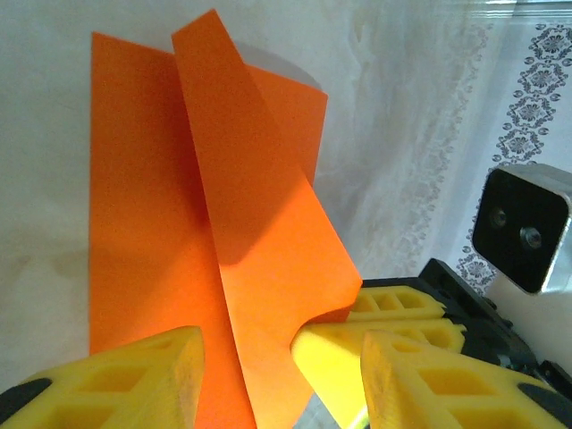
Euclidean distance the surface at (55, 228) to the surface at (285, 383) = 11.2 centimetres
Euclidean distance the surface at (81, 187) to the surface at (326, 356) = 9.7 centimetres
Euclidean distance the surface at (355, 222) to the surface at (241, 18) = 15.1 centimetres
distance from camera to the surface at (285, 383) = 14.7 centimetres
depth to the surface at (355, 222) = 22.3 centimetres
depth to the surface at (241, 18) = 9.7 centimetres
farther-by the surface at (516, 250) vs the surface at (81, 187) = 6.5 centimetres
